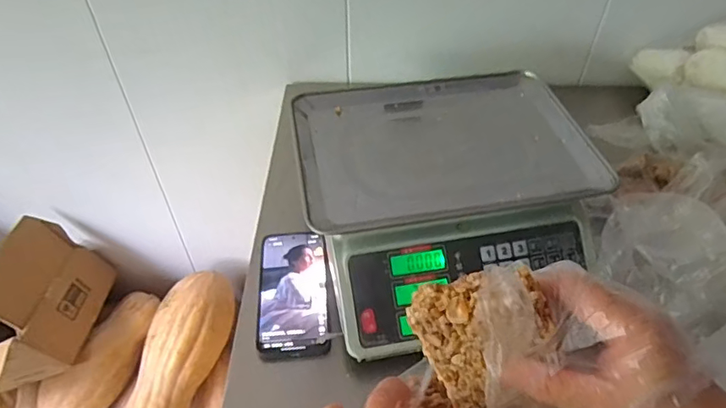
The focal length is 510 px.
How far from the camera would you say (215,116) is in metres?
0.978

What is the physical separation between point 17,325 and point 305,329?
0.766 m

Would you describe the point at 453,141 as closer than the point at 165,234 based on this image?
Yes

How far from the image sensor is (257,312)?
0.577 meters

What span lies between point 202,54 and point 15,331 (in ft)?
2.154

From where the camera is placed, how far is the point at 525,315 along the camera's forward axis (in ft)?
0.769

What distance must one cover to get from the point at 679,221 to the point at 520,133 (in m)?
0.190

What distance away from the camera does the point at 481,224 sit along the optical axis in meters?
0.546

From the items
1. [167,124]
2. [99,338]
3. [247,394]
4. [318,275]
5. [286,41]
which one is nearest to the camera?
[247,394]

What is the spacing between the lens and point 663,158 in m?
0.658

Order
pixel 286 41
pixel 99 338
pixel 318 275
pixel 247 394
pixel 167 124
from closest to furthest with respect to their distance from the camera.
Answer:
pixel 247 394 → pixel 318 275 → pixel 286 41 → pixel 167 124 → pixel 99 338

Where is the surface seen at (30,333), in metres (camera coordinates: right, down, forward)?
(-0.665, 0.260, 1.030)

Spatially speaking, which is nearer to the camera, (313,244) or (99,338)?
(313,244)

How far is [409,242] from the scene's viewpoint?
0.533m

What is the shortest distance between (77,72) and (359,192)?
636 millimetres

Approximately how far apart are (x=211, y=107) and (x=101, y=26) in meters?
0.221

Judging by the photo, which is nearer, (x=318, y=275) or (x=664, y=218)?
(x=664, y=218)

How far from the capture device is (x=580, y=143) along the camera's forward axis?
58.8 centimetres

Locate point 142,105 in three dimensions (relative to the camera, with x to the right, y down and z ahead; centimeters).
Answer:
(-40.1, -17.9, 93.6)

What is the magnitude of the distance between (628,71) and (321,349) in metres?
0.660

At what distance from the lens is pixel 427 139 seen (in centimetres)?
61.8

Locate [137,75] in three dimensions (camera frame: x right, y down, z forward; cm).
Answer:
(-39.2, -22.3, 89.5)

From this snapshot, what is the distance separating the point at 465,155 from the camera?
59.7cm
